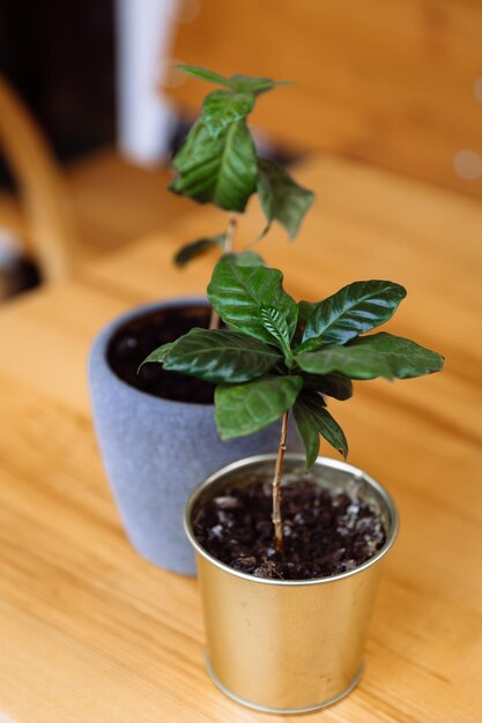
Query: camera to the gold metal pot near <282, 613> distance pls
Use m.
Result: 0.752
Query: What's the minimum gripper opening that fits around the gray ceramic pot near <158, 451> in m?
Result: 0.149
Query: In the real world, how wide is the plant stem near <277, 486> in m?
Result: 0.004
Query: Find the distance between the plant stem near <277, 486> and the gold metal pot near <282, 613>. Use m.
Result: 0.064
